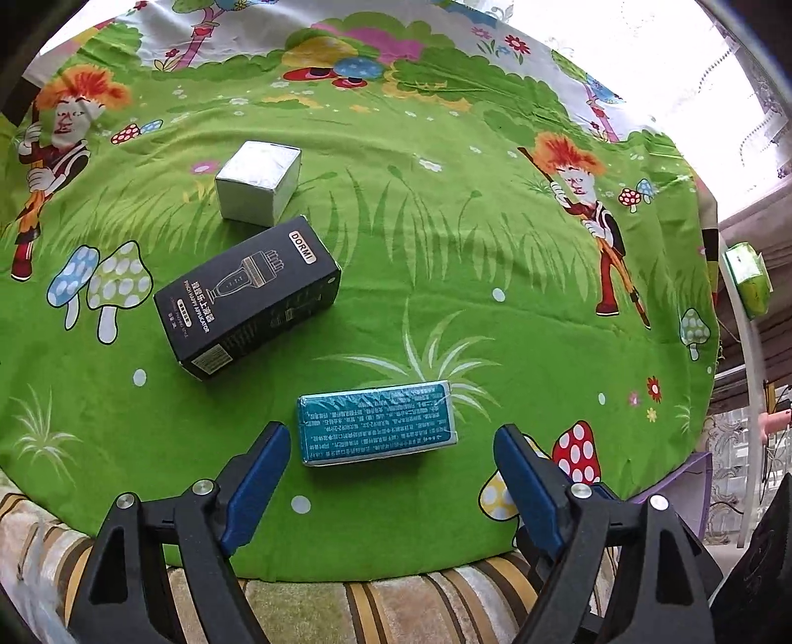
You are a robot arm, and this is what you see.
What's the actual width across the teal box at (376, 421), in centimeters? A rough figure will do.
3 centimeters
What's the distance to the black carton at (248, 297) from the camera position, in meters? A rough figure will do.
0.12 meters
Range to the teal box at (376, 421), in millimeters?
128 millimeters
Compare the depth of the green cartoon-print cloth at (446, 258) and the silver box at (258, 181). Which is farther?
the green cartoon-print cloth
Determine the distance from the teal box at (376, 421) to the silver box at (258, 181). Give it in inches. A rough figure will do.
6 inches
